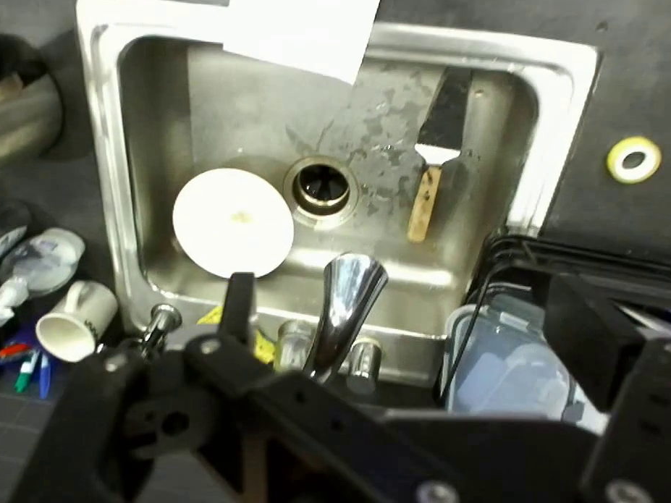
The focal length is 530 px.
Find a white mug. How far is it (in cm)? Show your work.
Location: (72, 326)
Opposite edges: (50, 352), (109, 289)
Size in pixels = sqrt((109 - 50)**2 + (352 - 289)**2) = 86 px
Actual size ~ 11.4 cm
Distance = focal length * actual size / size in pixels = 530 * 11.4 / 86 = 70.3 cm
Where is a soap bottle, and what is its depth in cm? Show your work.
Location: (40, 263)
Opposite edges: (12, 250), (41, 295)
Size in pixels = sqrt((41 - 12)**2 + (295 - 250)**2) = 54 px
Actual size ~ 7.2 cm
Distance = focal length * actual size / size in pixels = 530 * 7.2 / 54 = 70.7 cm
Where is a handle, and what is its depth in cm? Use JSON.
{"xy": [425, 196], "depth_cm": 74.8}
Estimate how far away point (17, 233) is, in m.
0.697
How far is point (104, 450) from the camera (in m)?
0.085
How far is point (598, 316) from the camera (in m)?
0.133
